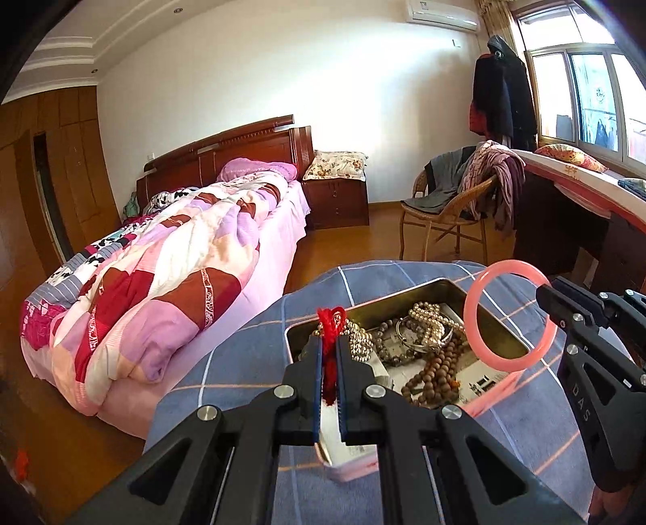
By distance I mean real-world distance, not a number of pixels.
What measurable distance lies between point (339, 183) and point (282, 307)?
1.83 m

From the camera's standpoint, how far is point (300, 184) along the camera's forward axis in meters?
1.99

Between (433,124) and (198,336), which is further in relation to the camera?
(433,124)

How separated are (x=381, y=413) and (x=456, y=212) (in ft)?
3.71

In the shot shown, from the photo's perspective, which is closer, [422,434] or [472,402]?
[422,434]

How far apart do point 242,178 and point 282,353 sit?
5.745ft

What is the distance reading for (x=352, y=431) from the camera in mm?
61

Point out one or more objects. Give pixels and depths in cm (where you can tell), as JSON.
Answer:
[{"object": "bed", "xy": [162, 259], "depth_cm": 65.6}, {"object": "wicker chair", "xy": [448, 210], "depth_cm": 98.4}, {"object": "open pink tin", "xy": [493, 322], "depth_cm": 20.5}, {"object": "cloth-covered table", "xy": [226, 376], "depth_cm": 23.6}, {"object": "red cord", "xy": [332, 323]}]

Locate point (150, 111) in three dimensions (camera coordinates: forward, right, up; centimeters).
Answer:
(181.1, -200.5, 191.0)

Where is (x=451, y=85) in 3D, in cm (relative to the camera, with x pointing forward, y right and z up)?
(168.7, 125.8, 193.5)

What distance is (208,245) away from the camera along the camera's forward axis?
2.375 ft

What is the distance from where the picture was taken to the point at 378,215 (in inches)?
90.57

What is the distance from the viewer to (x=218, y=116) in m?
1.94

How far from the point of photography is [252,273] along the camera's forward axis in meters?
0.76

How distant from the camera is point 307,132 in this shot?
6.255 ft

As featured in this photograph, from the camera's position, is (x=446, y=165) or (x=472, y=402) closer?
(x=472, y=402)

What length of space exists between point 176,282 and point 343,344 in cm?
67.3

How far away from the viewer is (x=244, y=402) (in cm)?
21.0
